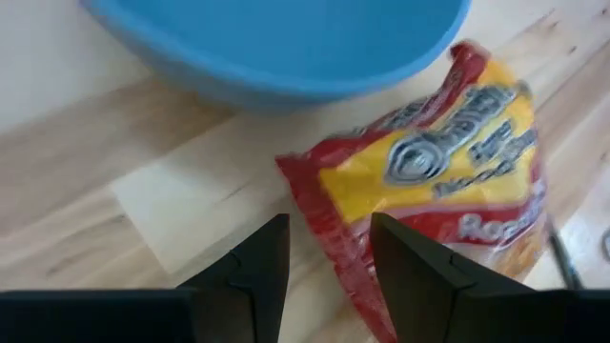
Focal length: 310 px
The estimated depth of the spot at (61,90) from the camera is 12 cm.
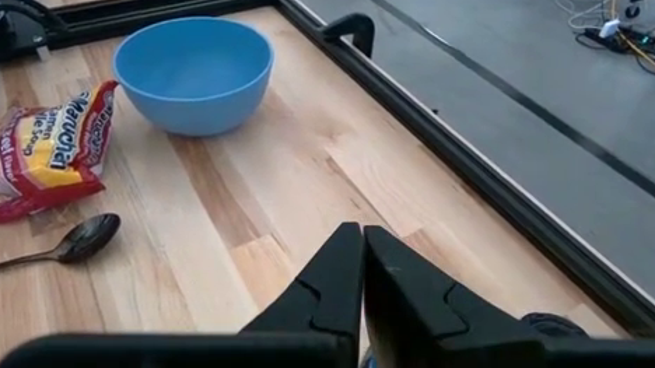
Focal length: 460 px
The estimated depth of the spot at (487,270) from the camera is 37 cm.
